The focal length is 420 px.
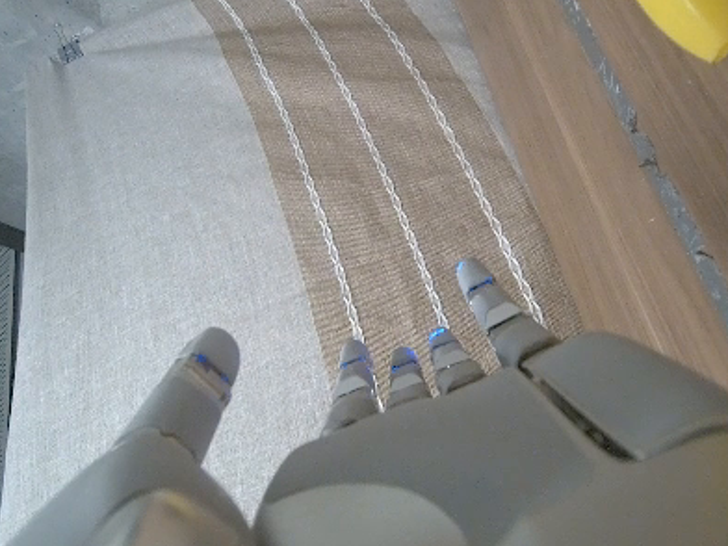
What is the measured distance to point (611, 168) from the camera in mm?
297

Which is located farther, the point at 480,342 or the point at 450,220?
the point at 450,220

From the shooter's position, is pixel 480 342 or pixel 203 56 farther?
pixel 203 56

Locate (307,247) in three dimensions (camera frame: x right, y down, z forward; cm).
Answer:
(-7.9, -3.1, 60.4)

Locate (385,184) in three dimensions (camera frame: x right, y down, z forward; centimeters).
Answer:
(3.3, -11.4, 60.4)

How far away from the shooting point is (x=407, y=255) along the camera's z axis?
1.820 ft

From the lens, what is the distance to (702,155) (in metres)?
0.201

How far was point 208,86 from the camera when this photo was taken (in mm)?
790

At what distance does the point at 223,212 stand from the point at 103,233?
23.0cm

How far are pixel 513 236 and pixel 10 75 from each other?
123.2 cm

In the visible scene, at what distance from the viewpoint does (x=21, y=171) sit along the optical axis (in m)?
1.319

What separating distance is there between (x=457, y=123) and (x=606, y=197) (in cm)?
32.3

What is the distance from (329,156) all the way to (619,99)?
448 mm

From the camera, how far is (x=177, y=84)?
0.818 m

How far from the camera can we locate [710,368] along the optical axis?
241mm

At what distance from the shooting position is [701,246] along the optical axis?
220 millimetres

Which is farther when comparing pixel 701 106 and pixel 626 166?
pixel 626 166

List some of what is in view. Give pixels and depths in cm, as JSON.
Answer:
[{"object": "banana", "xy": [695, 0], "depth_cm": 14.9}]
